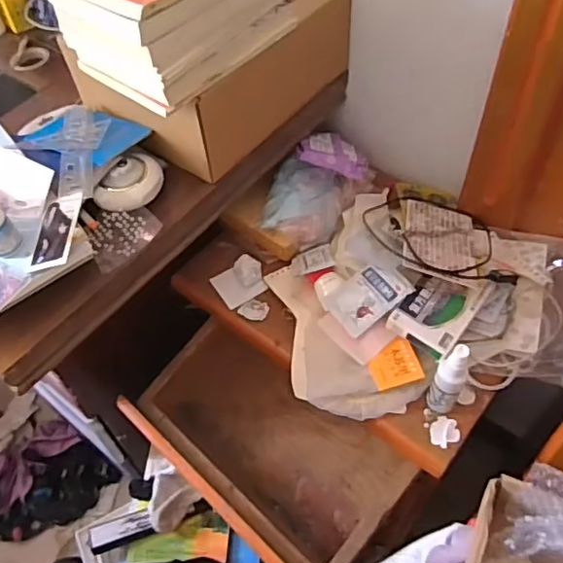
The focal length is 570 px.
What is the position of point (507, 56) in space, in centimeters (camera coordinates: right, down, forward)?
(24.7, -24.7, 62.2)

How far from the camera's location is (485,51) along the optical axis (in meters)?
0.70

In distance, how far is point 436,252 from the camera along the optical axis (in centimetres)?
71.3

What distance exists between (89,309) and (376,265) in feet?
1.14

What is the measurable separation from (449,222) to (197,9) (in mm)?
449

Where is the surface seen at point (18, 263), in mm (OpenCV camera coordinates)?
(-272, -18, 577)

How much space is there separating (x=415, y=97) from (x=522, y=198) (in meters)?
0.21

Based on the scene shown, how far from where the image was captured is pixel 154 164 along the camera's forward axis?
66.6 cm

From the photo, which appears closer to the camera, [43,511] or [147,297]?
[147,297]

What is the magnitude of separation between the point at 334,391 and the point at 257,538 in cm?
20.6

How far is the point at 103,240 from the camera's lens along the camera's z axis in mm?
640

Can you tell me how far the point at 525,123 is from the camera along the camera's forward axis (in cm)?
66.4

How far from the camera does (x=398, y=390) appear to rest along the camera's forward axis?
0.66 m

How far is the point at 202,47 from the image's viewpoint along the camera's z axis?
544mm

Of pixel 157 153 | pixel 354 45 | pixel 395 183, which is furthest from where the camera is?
pixel 395 183

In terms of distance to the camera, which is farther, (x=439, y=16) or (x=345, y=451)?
(x=345, y=451)

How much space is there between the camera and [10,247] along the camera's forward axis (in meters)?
0.57

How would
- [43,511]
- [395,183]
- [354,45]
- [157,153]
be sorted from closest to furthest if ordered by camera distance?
[157,153], [354,45], [395,183], [43,511]

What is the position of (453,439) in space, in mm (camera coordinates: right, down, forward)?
(190, 175, 640)

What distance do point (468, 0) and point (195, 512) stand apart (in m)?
0.81

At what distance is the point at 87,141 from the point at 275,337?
33.1 centimetres

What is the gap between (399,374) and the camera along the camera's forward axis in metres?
0.66
